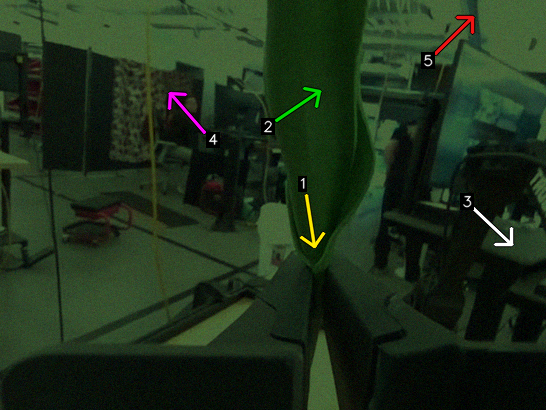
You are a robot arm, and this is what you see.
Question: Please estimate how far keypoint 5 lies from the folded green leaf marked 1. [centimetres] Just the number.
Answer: 446

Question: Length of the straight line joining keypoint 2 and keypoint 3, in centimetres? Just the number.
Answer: 120

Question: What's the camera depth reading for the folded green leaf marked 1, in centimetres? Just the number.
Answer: 9

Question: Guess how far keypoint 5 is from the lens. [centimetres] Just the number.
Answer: 361

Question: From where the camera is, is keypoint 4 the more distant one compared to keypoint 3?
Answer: yes

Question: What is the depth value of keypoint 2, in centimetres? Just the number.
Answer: 8

